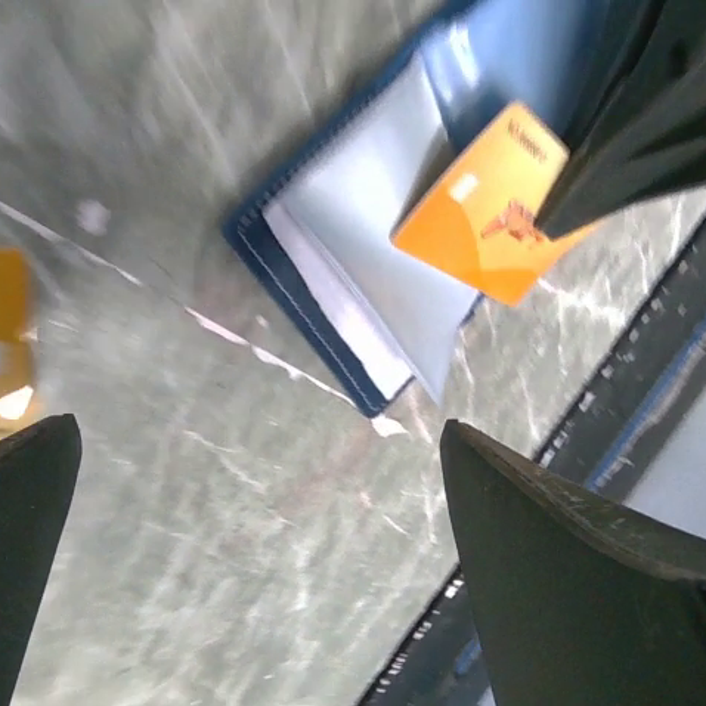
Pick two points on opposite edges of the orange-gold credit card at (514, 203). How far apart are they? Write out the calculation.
Actual size ≈ 5.3 cm
Edge pixels: (449, 273), (567, 149)
Apparent size = √((567 - 449)² + (273 - 149)²) = 171 px
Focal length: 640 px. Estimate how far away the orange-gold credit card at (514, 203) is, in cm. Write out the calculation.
Depth = focal length × actual size / apparent size = 640 × 5.3 / 171 = 19.8 cm
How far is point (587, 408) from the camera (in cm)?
33.1
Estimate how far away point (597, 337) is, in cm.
30.7
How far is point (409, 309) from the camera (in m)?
0.219
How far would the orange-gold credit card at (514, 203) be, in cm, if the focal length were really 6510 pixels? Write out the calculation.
Depth = focal length × actual size / apparent size = 6510 × 5.3 / 171 = 201.8 cm
